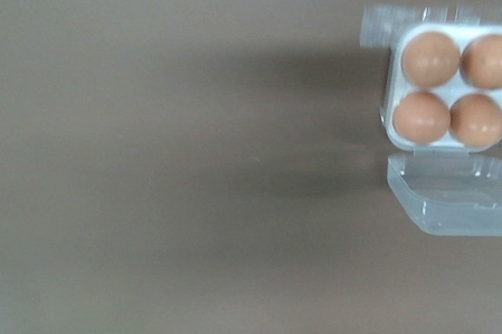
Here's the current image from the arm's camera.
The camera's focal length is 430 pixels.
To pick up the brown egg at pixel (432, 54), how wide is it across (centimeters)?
4.2 cm.
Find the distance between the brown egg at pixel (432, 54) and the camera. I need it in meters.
0.315 m.
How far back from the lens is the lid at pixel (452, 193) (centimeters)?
32.6 cm.
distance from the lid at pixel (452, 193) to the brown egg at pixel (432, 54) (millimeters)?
104 mm.
